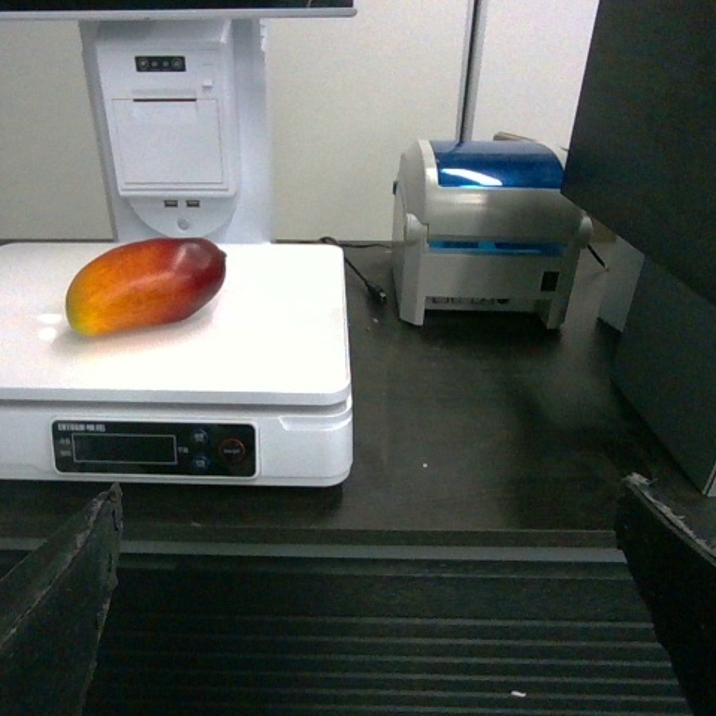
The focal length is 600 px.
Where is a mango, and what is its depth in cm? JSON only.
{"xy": [150, 283], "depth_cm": 41.8}
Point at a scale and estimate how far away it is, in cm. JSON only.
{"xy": [177, 402], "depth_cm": 37.5}
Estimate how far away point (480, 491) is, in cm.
42.1
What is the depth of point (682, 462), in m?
0.434
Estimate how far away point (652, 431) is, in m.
0.479
